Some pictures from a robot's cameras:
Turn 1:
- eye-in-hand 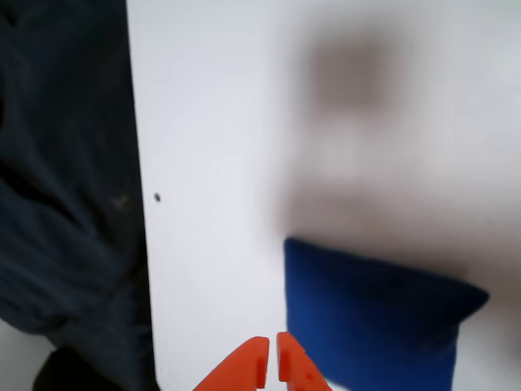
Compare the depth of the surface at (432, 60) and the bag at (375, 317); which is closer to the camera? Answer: Looks like the surface at (432, 60).
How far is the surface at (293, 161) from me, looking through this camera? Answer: Around 16.9 centimetres.
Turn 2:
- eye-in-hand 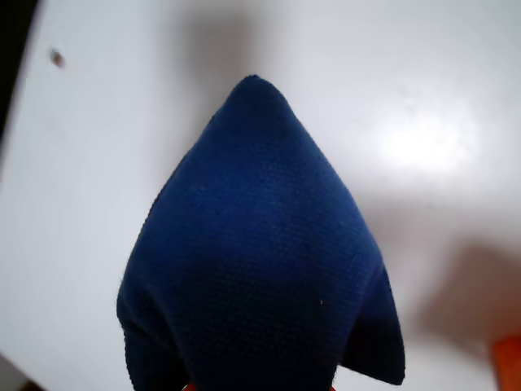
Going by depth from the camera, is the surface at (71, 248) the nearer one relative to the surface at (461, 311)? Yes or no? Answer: no
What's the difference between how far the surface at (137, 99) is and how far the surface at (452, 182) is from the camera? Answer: 5.2 centimetres, approximately.
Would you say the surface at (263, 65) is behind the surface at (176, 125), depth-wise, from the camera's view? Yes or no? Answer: no
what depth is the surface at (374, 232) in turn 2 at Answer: I'd estimate 13.8 centimetres.
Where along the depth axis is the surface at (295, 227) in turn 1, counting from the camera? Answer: Roughly 18.5 centimetres from the viewpoint.
